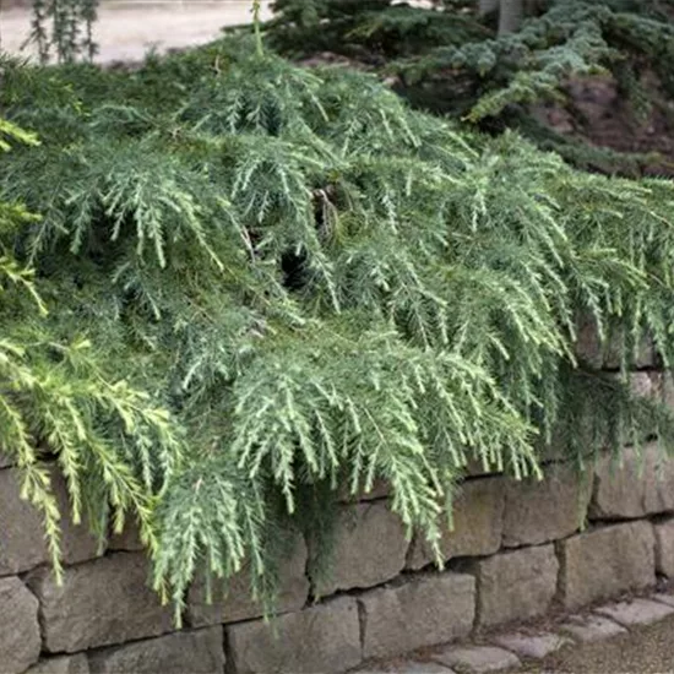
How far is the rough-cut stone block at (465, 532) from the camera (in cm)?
577.2
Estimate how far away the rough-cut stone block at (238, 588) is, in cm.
513.3
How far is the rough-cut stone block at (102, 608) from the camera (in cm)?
479.2
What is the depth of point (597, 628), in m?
6.04
